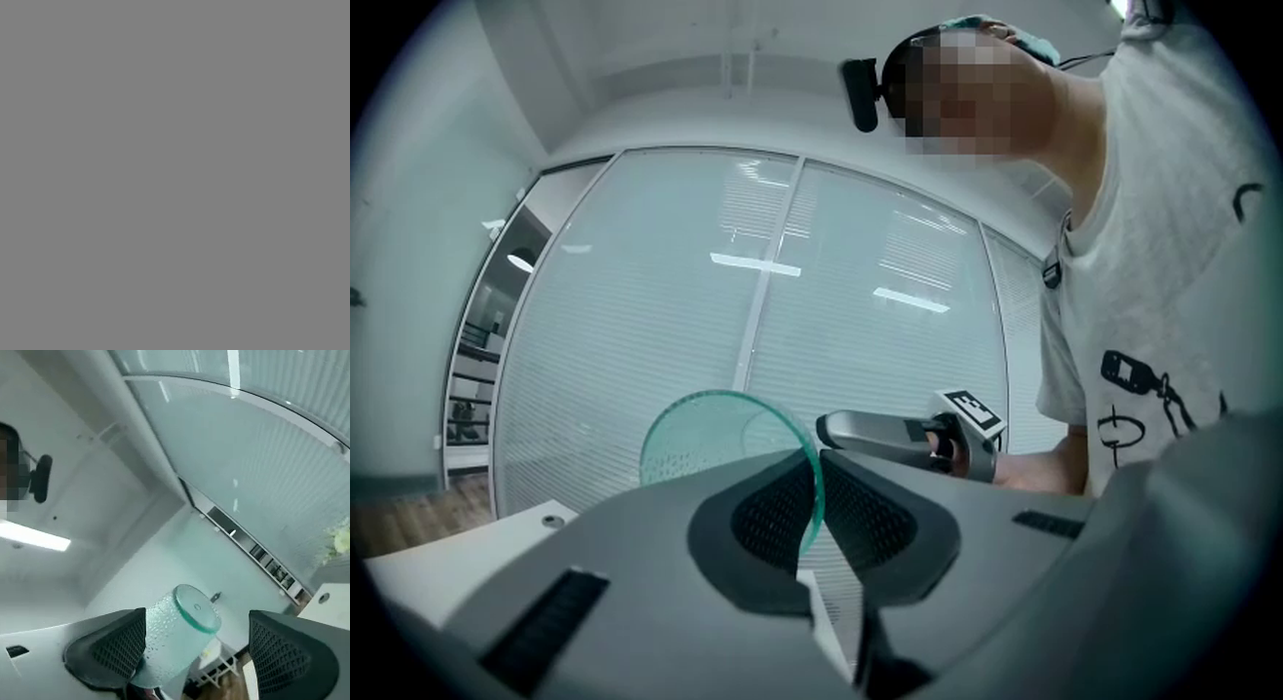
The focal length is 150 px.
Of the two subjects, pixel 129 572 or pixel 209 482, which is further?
pixel 129 572

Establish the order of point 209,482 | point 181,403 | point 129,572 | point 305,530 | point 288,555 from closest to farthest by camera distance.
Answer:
point 305,530, point 181,403, point 288,555, point 209,482, point 129,572

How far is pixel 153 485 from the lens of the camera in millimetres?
3003

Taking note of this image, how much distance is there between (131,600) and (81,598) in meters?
1.37

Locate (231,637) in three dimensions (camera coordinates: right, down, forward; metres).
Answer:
(0.786, 1.623, 1.689)

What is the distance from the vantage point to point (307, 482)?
39.3 centimetres

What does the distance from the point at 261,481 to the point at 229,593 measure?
5.907 ft

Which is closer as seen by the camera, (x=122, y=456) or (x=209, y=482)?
(x=209, y=482)

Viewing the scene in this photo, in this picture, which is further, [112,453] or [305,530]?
[112,453]

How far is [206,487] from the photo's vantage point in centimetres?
132.5

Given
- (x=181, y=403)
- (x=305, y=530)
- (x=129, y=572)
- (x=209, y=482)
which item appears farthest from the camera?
(x=129, y=572)

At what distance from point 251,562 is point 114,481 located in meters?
2.57

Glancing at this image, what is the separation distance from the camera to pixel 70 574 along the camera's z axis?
2875 millimetres

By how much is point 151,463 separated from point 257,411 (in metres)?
2.04

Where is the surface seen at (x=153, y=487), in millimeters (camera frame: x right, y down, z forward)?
(-440, -751, 2985)

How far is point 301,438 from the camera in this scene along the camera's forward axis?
306mm

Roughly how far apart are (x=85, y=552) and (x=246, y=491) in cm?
318.8

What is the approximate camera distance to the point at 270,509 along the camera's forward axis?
71.4cm

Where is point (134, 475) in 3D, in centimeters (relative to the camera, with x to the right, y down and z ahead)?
(-70.6, -87.1, 254.0)

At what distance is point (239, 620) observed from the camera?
1.74m

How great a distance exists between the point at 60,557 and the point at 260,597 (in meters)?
3.53

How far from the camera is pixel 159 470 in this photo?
215.0cm

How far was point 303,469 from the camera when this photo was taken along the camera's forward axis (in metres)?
0.37
